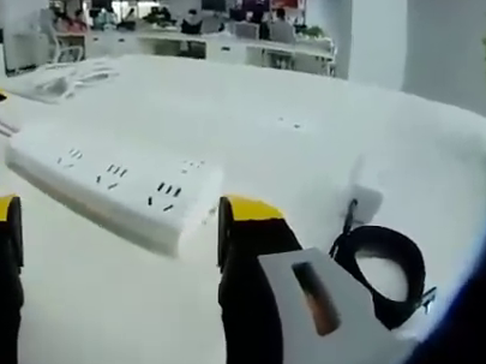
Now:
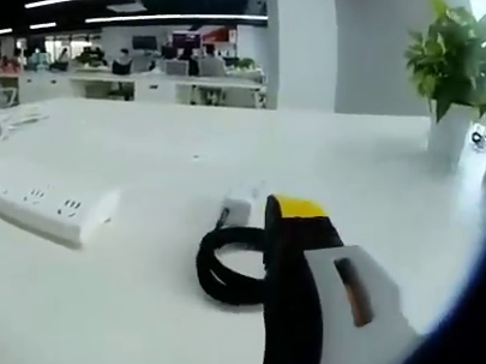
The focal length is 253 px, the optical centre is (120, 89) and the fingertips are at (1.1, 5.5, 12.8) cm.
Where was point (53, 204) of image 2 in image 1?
[141, 189]
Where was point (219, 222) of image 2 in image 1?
[347, 218]
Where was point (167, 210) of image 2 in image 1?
[282, 197]
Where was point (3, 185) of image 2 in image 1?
[67, 156]
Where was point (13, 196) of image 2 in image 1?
[82, 173]
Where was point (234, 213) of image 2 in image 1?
[363, 206]
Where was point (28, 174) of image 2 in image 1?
[100, 143]
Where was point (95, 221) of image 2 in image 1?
[198, 216]
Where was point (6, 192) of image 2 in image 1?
[72, 166]
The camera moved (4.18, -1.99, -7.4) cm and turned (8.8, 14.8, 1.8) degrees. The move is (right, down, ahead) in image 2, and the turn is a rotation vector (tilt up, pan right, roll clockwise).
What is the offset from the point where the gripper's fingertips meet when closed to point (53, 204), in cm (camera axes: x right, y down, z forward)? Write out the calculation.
Match in image 1: (141, 189)
Lens distortion: too large to triangulate
Estimated depth ~ 22.5 cm
Right of the camera ~ -6.7 cm
Down from the camera ~ 11.4 cm
Offset = (right, down, depth) - fingertips = (-6.7, 11.4, 22.5) - (1.1, 5.5, 12.8) = (-7.8, 5.9, 9.7) cm
Between the fingers? no
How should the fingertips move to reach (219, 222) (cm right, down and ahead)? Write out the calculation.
Match in image 1: (347, 218)
Lens distortion: too large to triangulate
Estimated depth ~ 20.5 cm
Right of the camera ~ 9.4 cm
Down from the camera ~ 12.8 cm
Offset = (right, down, depth) - fingertips = (9.4, 12.8, 20.5) - (1.1, 5.5, 12.8) = (8.3, 7.3, 7.7) cm
Between the fingers? no
